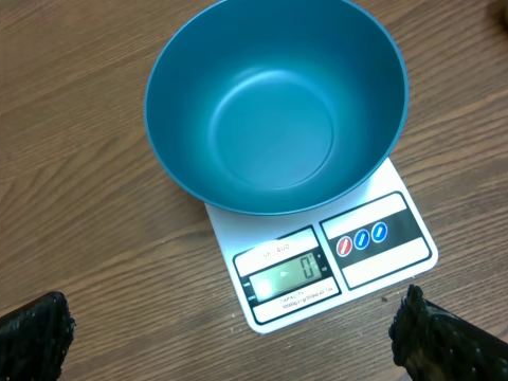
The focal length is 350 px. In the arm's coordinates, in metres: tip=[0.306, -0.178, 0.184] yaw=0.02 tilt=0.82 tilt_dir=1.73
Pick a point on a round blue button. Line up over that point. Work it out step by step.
Round blue button: at (380, 231)
Spot straight below the gripper: (270, 317)
Offset right in the image ≈ 0.085 m
Offset up in the image ≈ 0.062 m
Image right, in the arm's axes = (cos(yaw), sin(yaw)) = (cos(0.02), sin(0.02)) = (1.000, 0.020)
Image up, in the arm's axes = (-sin(yaw), cos(yaw)) = (-0.020, 1.000)
Move = offset right × image right + offset up × image up = 0.085 × (1.000, 0.020) + 0.062 × (-0.020, 1.000) = (0.084, 0.064) m
Goal = tip + move = (0.306, -0.178) + (0.084, 0.064) = (0.390, -0.114) m
Distance to move = √(0.084² + 0.064²) = 0.106 m
Lined up before the move (within 0.02 m)? 0.106 ≥ 0.02, so no
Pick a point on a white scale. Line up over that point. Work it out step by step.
White scale: at (312, 258)
Spot straight below the gripper: (270, 317)
Offset right in the image ≈ 0.033 m
Offset up in the image ≈ 0.042 m
Image right, in the arm's axes = (cos(yaw), sin(yaw)) = (cos(0.02), sin(0.02)) = (1.000, 0.020)
Image up, in the arm's axes = (-sin(yaw), cos(yaw)) = (-0.020, 1.000)
Move = offset right × image right + offset up × image up = 0.033 × (1.000, 0.020) + 0.042 × (-0.020, 1.000) = (0.032, 0.043) m
Goal = tip + move = (0.306, -0.178) + (0.032, 0.043) = (0.338, -0.135) m
Distance to move = √(0.032² + 0.043²) = 0.054 m
Lined up before the move (within 0.02 m)? 0.054 ≥ 0.02, so no
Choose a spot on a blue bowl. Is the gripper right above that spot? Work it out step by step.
Blue bowl: at (278, 88)
Spot straight below the gripper: (270, 317)
Offset right in the image ≈ 0.013 m
Offset up in the image ≈ 0.182 m
Image right, in the arm's axes = (cos(yaw), sin(yaw)) = (cos(0.02), sin(0.02)) = (1.000, 0.020)
Image up, in the arm's axes = (-sin(yaw), cos(yaw)) = (-0.020, 1.000)
Move = offset right × image right + offset up × image up = 0.013 × (1.000, 0.020) + 0.182 × (-0.020, 1.000) = (0.009, 0.182) m
Goal = tip + move = (0.306, -0.178) + (0.009, 0.182) = (0.315, 0.004) m
Distance to move = √(0.009² + 0.182²) = 0.182 m
Lined up (within 0.02 m)? 0.182 ≥ 0.02, so no
